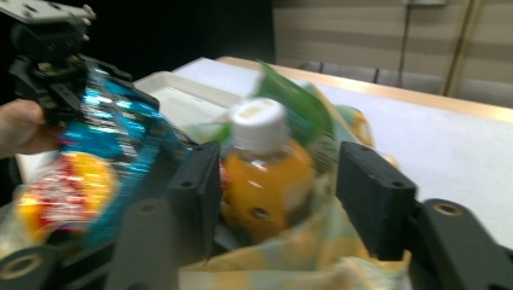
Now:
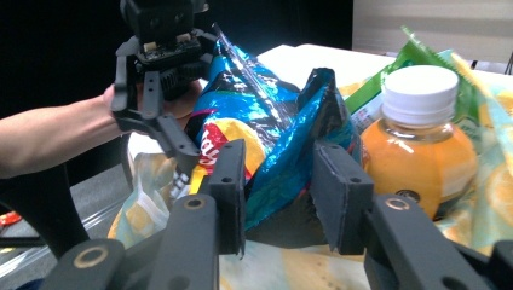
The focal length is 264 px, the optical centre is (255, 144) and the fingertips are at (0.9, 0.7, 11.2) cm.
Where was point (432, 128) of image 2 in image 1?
[272, 153]
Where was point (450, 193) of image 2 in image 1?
[288, 206]
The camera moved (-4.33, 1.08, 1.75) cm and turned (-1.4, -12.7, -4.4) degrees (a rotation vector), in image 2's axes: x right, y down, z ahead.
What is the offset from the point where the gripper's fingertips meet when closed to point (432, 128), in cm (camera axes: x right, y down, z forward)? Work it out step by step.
In image 1: (272, 153)
Lens distortion: small
Corrected for the turn = (272, 153) rotated by (1.4, 12.7, 4.4) degrees = (332, 150)
Shift in x = 332 - 432 = -100 px
Pixels from centre = 332 - 255 = 77 px
Depth = (focal length * move right - pixels from centre * move ahead) / shift = (264 * (-4.33) - 77 * 1.75) / (-100) = (-1143.12 - 134.75) / (-100) = -1277.87 / (-100) = 12.8 cm
Right of the camera = (x - centre x) * depth / focal length = (432 - 255) * 12.8 / 264 = 8.6 cm
Down from the camera = (y - centre y) * depth / focal length = (128 - 144) * 12.8 / 264 = -0.8 cm
From the fingertips = (right, down, depth) - fingertips = (8.6, -0.8, 12.8) - (0.9, 0.7, 11.2) = (7.7, -1.5, 1.6) cm
Between the fingers? no
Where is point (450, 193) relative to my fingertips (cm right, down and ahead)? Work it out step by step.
In image 1: (288, 206)
Lens distortion: small
Corrected for the turn = (288, 206) rotated by (1.4, 12.7, 4.4) degrees = (345, 207)
Shift in x = 345 - 450 = -105 px
Pixels from centre = 345 - 255 = 90 px
Depth = (focal length * move right - pixels from centre * move ahead) / shift = (264 * (-4.33) - 90 * 1.75) / (-105) = (-1143.12 - 157.5) / (-105) = -1300.62 / (-105) = 12.4 cm
Right of the camera ≈ 9.3 cm
Down from the camera ≈ 2.4 cm
From the fingertips = (right, down, depth) - fingertips = (9.3, 2.4, 12.4) - (0.9, 0.7, 11.2) = (8.4, 1.7, 1.2) cm
Between the fingers? no
